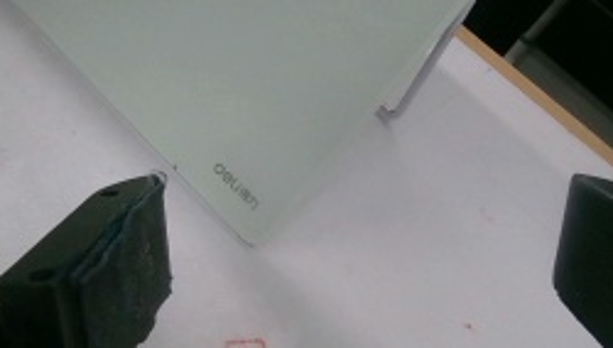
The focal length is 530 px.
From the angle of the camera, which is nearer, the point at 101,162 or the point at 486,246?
the point at 101,162

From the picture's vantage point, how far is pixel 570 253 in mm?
98

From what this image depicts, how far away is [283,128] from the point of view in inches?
7.34

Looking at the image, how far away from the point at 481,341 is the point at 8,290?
19.4 centimetres

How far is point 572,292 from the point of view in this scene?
0.096 meters

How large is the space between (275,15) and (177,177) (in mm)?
70

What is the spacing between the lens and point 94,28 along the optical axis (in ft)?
0.696

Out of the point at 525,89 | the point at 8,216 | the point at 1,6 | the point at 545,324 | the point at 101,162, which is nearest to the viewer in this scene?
the point at 8,216

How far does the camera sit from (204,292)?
174mm

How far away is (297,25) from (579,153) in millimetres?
302

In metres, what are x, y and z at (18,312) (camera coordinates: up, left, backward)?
(-0.017, 0.035, -0.065)

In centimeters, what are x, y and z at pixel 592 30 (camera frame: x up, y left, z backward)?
(39.9, -79.7, -147.0)

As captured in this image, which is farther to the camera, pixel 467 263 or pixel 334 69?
pixel 467 263

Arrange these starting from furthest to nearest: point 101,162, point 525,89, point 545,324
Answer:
point 525,89
point 545,324
point 101,162

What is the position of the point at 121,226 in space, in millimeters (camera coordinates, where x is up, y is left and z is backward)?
(-8, 28, -81)

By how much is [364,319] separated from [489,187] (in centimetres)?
14.3

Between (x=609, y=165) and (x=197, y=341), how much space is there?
1.211ft

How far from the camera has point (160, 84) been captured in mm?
203

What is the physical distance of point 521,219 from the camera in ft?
0.971

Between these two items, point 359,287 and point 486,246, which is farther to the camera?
point 486,246

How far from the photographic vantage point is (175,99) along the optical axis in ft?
0.660

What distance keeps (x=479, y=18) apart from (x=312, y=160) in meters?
1.619

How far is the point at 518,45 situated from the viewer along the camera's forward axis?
1.596m
